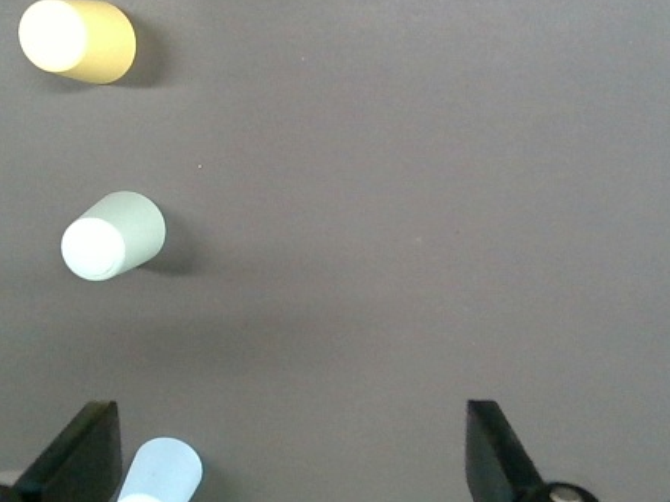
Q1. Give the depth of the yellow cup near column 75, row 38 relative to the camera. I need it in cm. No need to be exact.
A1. It's roughly 45 cm from the lens.

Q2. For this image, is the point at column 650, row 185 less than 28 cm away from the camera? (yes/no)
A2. no

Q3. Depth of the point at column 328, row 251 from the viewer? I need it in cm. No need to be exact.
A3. The depth is 58 cm.

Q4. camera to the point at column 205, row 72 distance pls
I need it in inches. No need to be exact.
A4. Depth: 21 in.

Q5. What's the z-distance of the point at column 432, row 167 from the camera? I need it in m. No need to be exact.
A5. Around 0.56 m.

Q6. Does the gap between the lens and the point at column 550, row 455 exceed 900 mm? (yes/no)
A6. no

